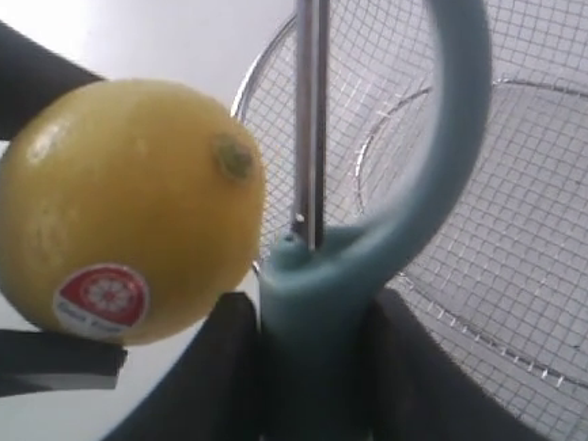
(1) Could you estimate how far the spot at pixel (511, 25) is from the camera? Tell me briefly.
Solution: Roughly 343 mm.
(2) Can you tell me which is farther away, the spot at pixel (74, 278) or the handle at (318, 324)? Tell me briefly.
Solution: Farther: the spot at pixel (74, 278)
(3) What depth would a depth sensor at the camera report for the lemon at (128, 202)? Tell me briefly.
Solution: I'd estimate 127 mm.
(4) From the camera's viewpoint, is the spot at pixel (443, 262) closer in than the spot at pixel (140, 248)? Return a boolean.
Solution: False
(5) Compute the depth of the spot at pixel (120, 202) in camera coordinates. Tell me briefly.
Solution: It's roughly 127 mm from the lens.
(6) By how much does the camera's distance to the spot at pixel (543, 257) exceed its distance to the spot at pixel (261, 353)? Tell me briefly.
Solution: Around 219 mm deeper.
